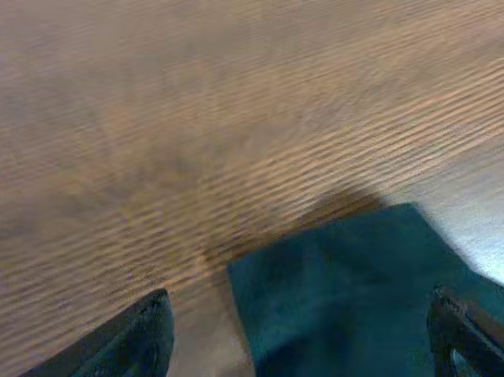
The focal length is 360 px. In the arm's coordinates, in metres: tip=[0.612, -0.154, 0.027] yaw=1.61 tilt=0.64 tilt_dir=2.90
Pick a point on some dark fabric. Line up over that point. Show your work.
Dark fabric: pixel (332, 288)
Spot straight below the gripper: (285, 292)
Gap right in the image: about 0.017 m
Gap up in the image: about 0.001 m
Image right, in the arm's axes = (cos(yaw), sin(yaw)) = (cos(1.61), sin(1.61)) = (-0.039, 0.999)
Image up, in the arm's axes = (-sin(yaw), cos(yaw)) = (-0.999, -0.039)
Move = gap right * image right + gap up * image up = 0.017 * (-0.039, 0.999) + 0.001 * (-0.999, -0.039) = (-0.002, 0.017) m
Goal = tip + move = (0.612, -0.154) + (-0.002, 0.017) = (0.610, -0.137) m
Length of the move = sqrt((-0.002)^2 + 0.017^2) = 0.017 m
Already lined up (within 0.02 m)? 0.017 < 0.02, so yes
